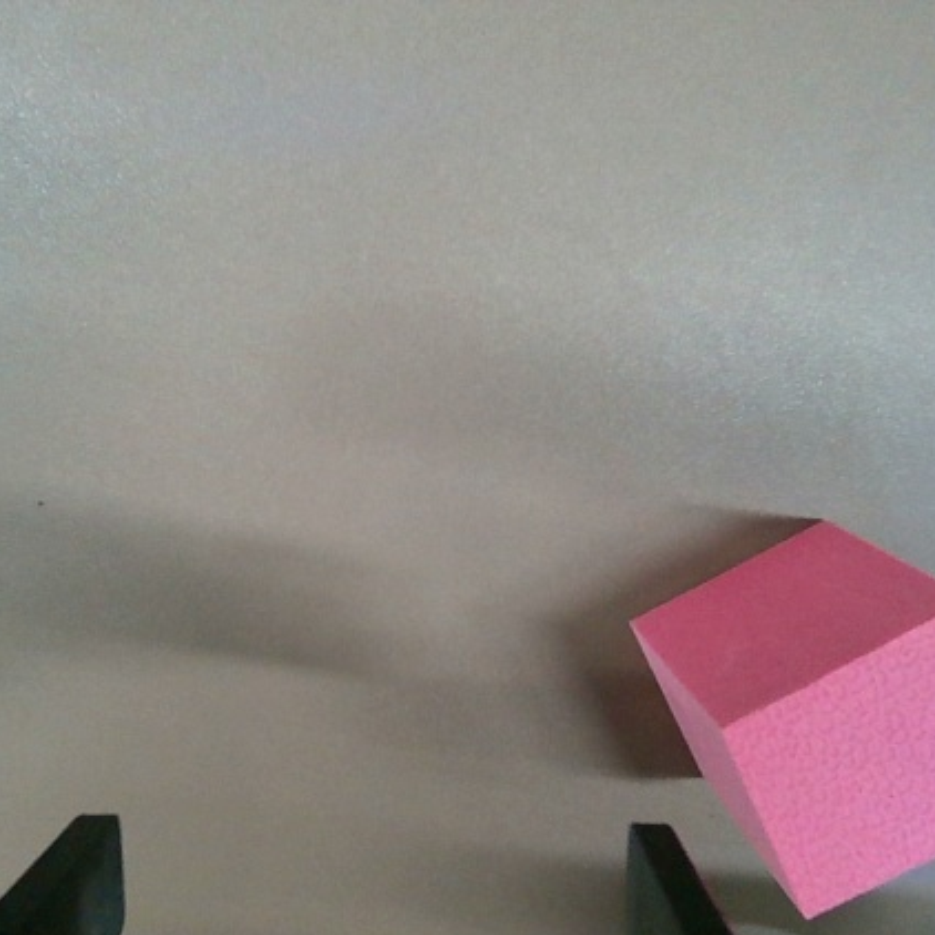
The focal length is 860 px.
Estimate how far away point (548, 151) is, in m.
0.20
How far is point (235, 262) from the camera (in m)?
0.20
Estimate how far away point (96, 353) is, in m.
0.20
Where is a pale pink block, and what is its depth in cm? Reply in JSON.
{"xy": [829, 676], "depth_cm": 18.4}
